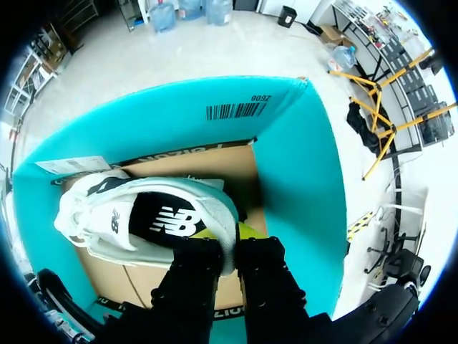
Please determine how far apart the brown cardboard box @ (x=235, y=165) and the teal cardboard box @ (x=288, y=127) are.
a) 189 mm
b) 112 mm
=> b
